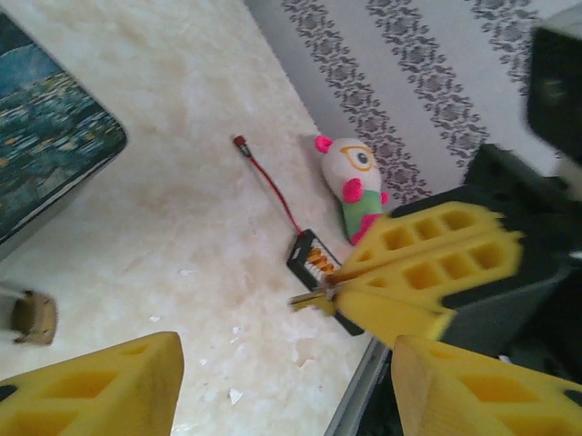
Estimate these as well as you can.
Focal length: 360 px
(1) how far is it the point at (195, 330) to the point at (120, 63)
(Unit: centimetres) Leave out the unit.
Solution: 28
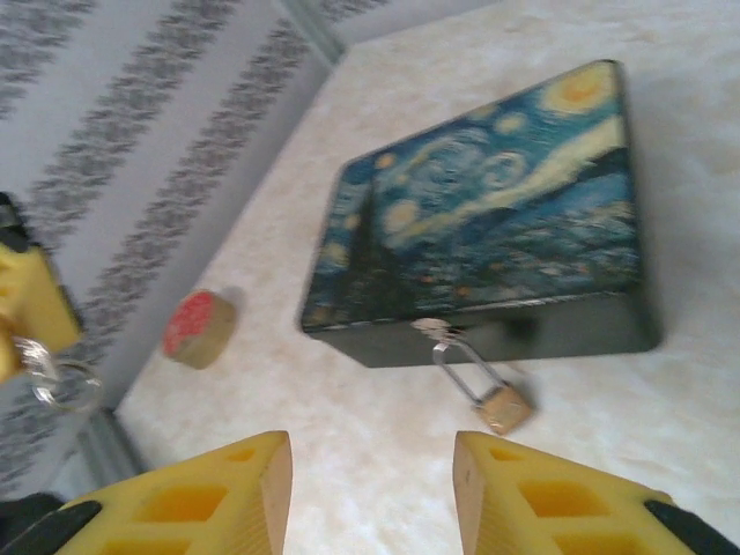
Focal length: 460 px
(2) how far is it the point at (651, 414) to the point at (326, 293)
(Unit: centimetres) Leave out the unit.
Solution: 23
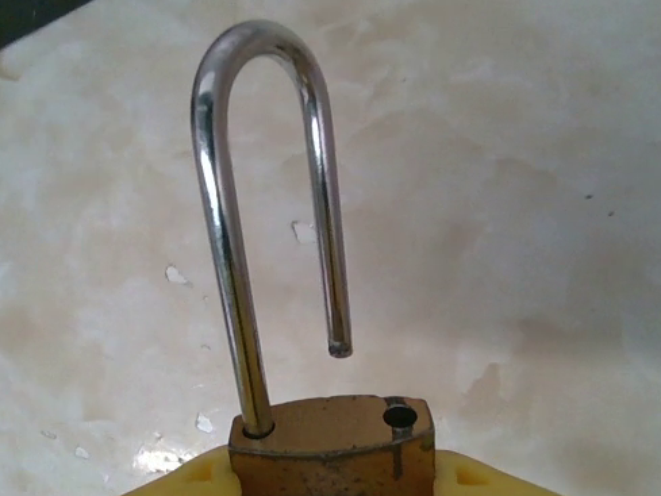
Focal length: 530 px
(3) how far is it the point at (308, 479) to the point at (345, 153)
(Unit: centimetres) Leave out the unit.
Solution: 12
